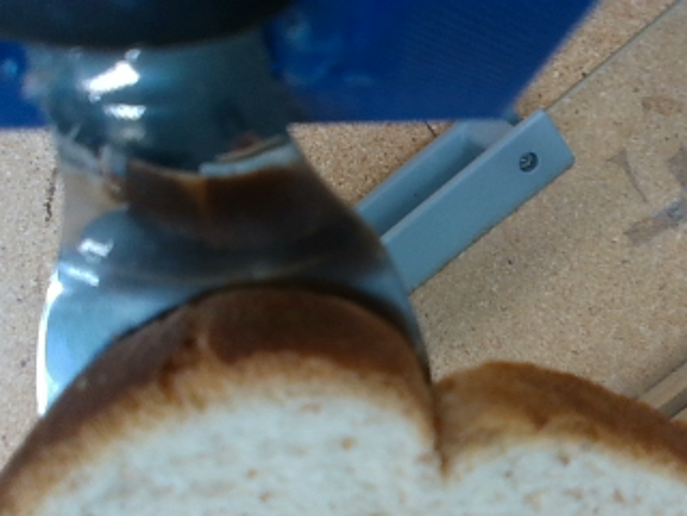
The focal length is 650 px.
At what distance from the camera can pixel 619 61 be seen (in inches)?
11.20

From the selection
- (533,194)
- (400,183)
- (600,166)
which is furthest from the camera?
(600,166)

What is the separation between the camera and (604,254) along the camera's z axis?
311mm

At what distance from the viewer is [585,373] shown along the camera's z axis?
329 millimetres

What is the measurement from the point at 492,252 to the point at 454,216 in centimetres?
8.0

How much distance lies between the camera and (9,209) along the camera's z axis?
0.913 ft

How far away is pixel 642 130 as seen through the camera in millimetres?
295

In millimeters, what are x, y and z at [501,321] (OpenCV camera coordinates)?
(71, 32, 316)

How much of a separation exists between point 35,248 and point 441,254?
17.5cm

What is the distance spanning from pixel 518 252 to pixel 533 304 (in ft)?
0.09

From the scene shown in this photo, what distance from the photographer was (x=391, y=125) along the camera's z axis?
0.926 ft

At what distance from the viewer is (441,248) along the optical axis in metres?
0.23

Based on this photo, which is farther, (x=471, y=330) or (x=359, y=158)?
(x=471, y=330)

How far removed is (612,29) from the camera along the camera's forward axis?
28.0 centimetres

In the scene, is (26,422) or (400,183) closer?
(400,183)

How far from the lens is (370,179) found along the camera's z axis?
0.950 ft

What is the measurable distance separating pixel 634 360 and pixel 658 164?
9.8cm

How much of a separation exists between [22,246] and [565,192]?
0.787 feet

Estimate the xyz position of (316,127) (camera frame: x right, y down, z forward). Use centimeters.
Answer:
(-1.6, -5.4, 28.0)

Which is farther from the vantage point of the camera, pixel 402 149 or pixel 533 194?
pixel 402 149

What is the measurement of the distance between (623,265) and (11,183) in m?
0.28

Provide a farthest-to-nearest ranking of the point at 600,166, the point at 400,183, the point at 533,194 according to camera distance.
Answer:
the point at 600,166
the point at 400,183
the point at 533,194

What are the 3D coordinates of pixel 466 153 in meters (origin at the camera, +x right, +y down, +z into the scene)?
(0.045, -0.040, 0.261)
